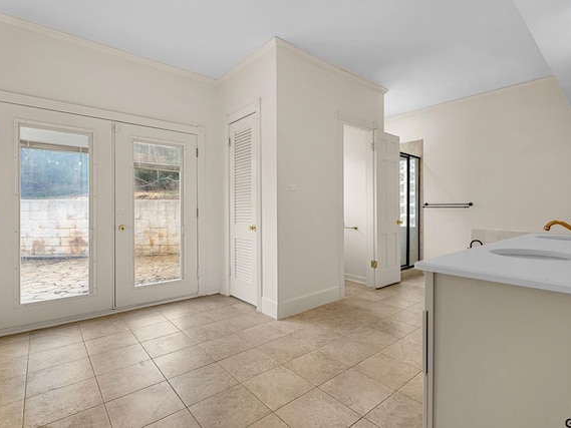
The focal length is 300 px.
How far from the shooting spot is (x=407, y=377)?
193 centimetres

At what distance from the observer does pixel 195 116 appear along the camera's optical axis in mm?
3772

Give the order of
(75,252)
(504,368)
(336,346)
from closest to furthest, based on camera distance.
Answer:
1. (504,368)
2. (336,346)
3. (75,252)

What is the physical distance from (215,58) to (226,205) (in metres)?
1.69

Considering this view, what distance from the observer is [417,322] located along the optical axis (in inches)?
112

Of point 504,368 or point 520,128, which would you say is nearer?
point 504,368

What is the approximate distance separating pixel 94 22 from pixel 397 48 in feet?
9.57

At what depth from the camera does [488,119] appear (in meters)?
4.32

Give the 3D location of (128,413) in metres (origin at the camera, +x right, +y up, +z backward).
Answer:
(-0.84, -1.07, -1.65)

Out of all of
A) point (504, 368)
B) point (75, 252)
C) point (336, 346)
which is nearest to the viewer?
point (504, 368)

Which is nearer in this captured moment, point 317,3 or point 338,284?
point 317,3

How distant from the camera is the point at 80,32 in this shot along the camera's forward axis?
9.51ft

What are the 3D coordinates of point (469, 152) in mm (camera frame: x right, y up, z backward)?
(2801, 932, -4542)

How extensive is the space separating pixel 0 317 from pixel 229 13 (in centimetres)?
327

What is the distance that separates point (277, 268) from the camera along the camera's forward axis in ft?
9.94

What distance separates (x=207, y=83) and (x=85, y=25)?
1.35 meters

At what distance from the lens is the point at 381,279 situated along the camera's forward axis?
13.5 ft

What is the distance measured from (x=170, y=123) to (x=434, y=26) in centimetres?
292

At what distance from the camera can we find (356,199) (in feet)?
14.4

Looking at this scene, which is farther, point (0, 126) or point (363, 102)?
point (363, 102)

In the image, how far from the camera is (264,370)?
206 cm

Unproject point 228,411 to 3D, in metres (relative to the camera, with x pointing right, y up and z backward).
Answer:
(-0.31, -1.07, -1.65)

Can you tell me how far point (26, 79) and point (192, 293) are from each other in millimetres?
2654
